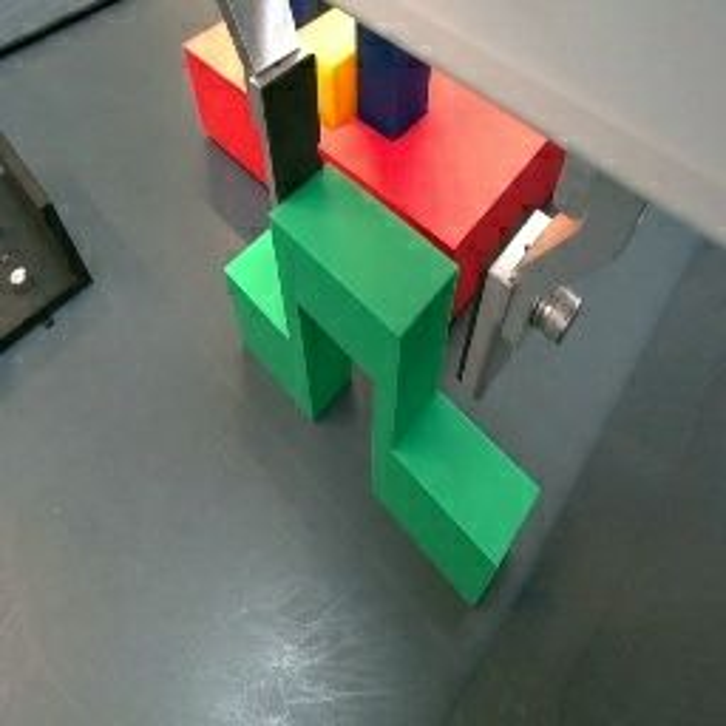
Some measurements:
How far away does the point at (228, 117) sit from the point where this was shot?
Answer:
30.6cm.
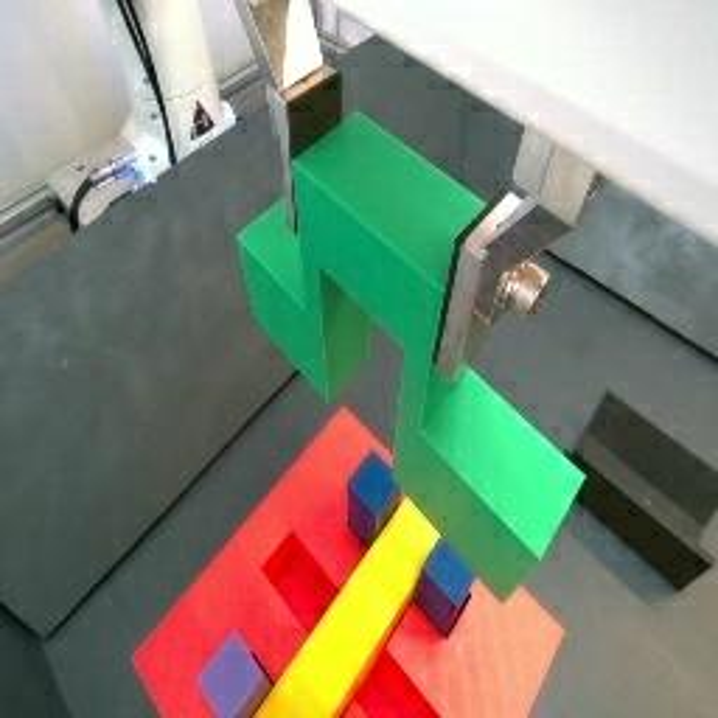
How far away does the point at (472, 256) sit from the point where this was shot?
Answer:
11.1cm.
